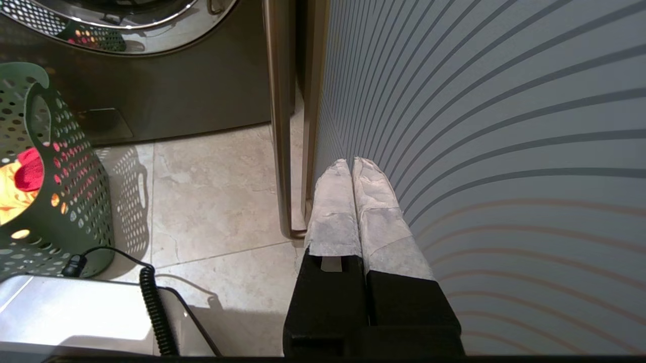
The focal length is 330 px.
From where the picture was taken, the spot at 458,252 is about 228 mm away.
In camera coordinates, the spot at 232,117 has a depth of 906 mm.
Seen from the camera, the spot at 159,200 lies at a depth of 826 mm.
